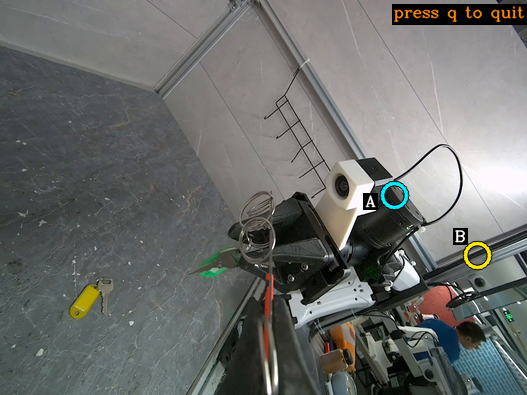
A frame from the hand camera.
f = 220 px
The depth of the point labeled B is 63.6 centimetres.
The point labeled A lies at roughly 24.3 centimetres from the camera.
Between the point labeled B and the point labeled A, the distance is 63.7 centimetres.
